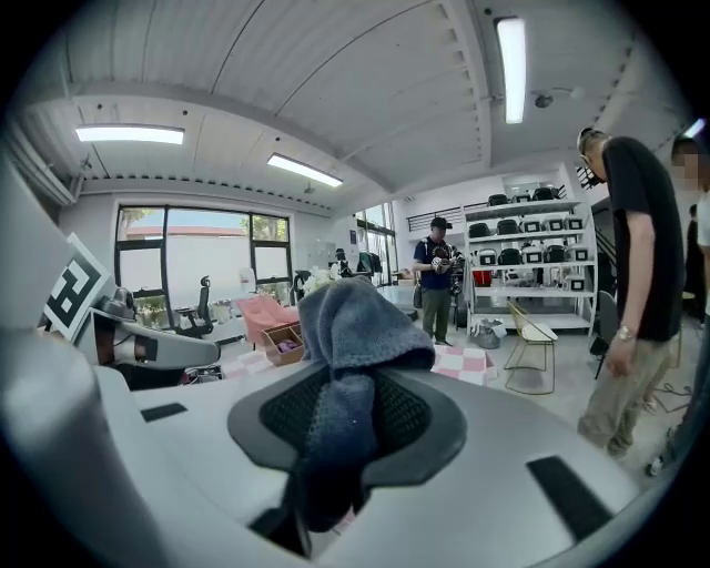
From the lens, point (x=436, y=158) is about 228 cm away.
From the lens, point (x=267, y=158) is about 202 cm away.
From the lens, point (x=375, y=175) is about 278 cm away.
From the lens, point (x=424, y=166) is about 257 cm away.
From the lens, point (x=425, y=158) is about 231 cm away.
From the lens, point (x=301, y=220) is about 386 cm away.
